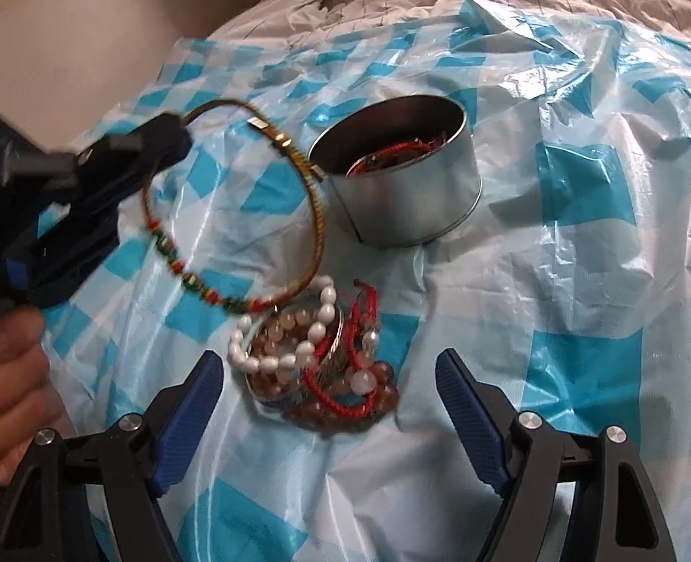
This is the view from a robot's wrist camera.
How far apart are point column 356, row 360 and point column 262, row 495 in real space, point to point? Roughly is fine. 0.07 m
distance camera point column 143, row 293
Roughly is fine. 0.22 m
Could you check if point column 262, row 495 is closer to the camera than 0.081 m? Reply YES or NO. NO
